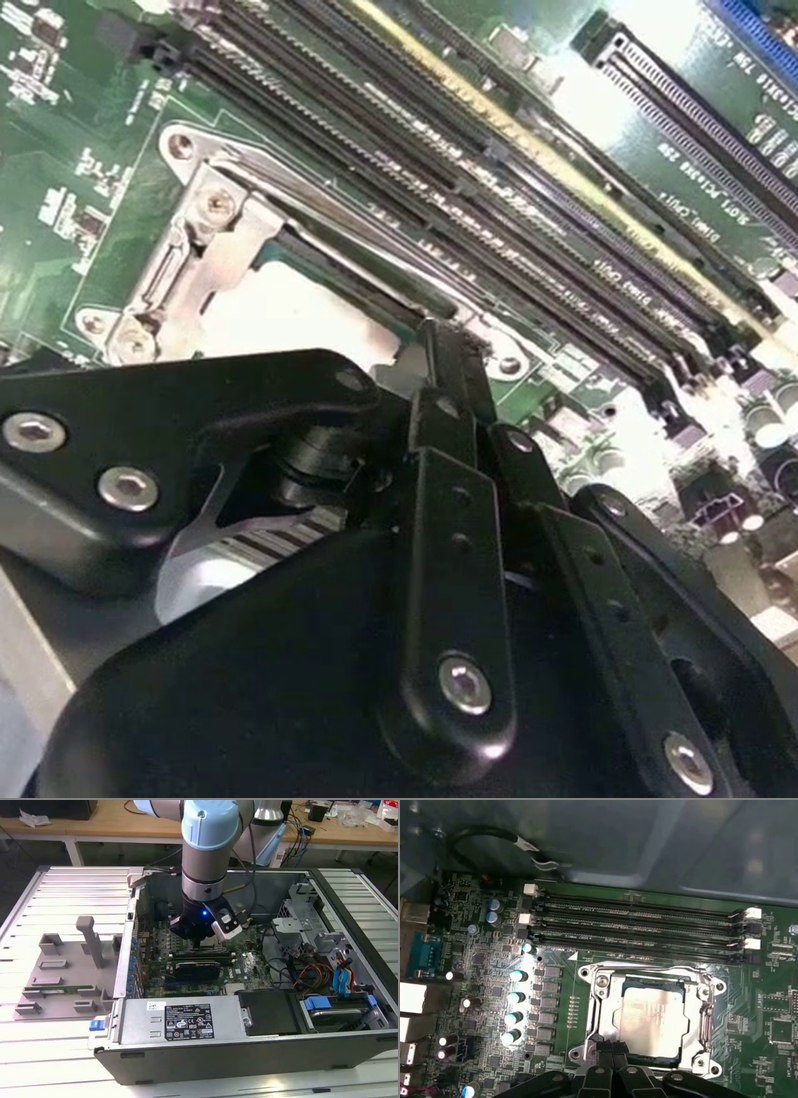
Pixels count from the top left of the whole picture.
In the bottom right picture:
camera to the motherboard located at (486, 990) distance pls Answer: Depth: 7.0in.
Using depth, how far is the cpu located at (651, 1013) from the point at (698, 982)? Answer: Close to 1.5in.
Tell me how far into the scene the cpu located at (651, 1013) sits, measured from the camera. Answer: Roughly 6.7in.
